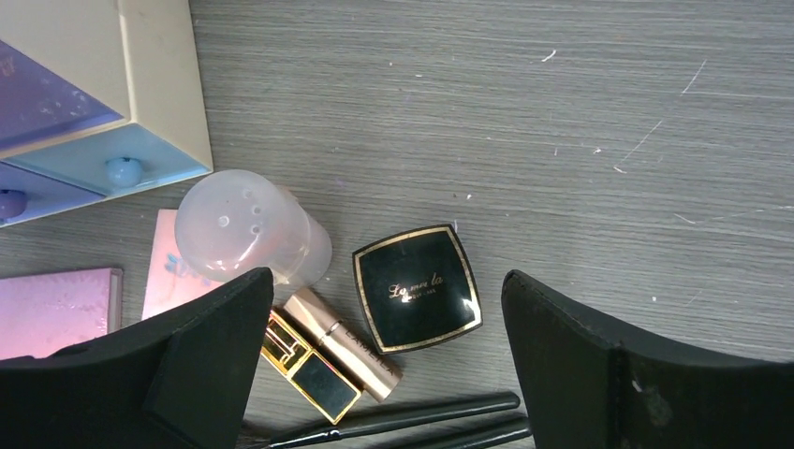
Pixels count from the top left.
Query: my fingertips and the black compact: how far apart? Round it. Spell it out.
Result: eight centimetres
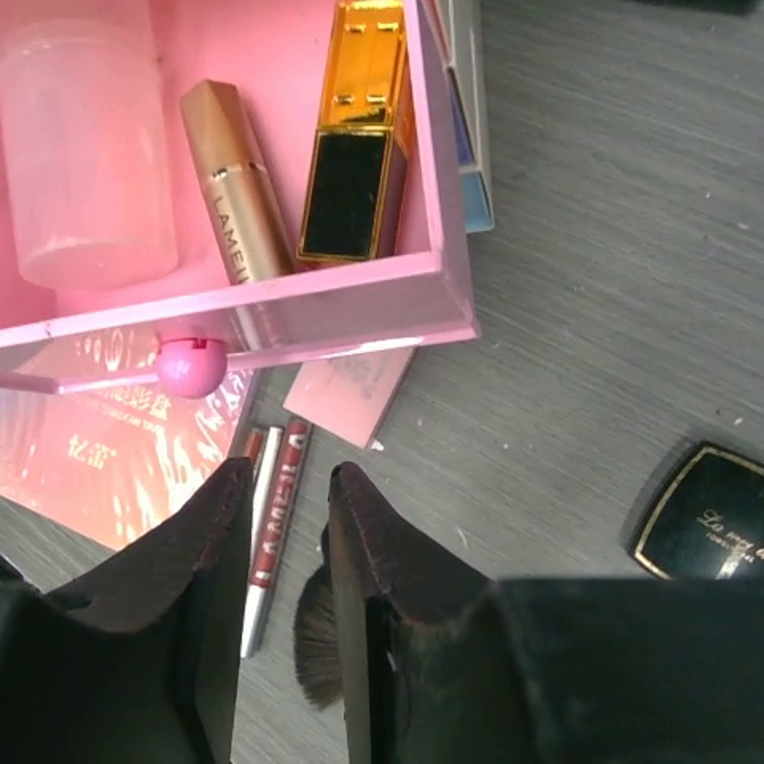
Query: my fingertips and the black compact: how far apart? Round it. Spell it out.
Result: twenty-four centimetres
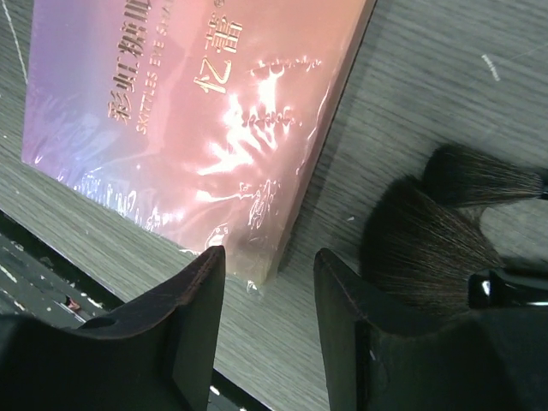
Query: my fingertips and the shiny pink-gold palette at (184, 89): how far apart? Round it. Spell it out.
Result: seven centimetres
